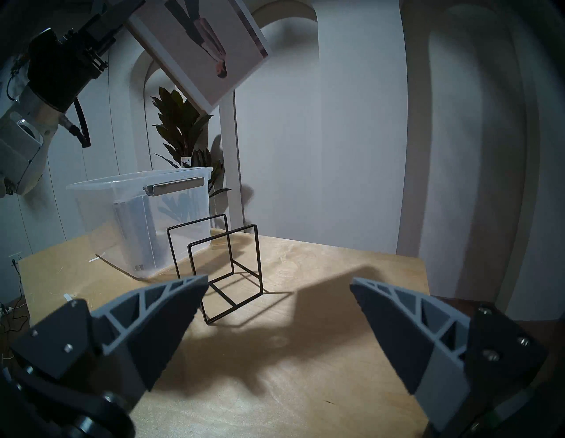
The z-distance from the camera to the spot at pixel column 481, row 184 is 1126 millimeters.
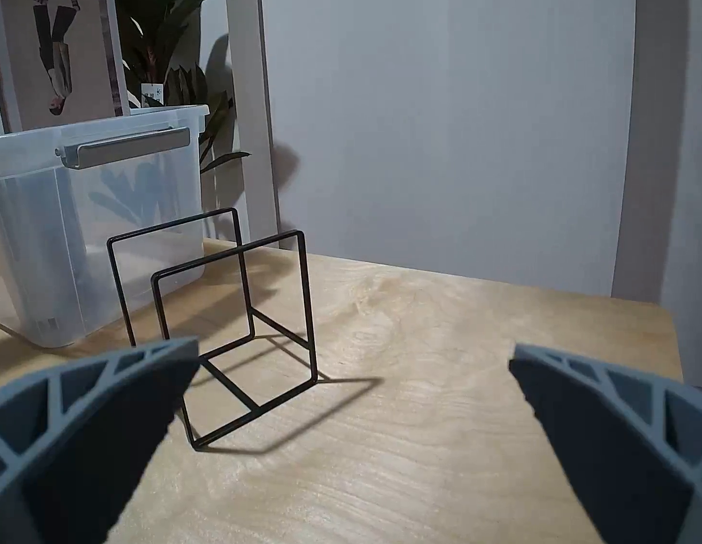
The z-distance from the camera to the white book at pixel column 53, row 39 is 495 millimeters.
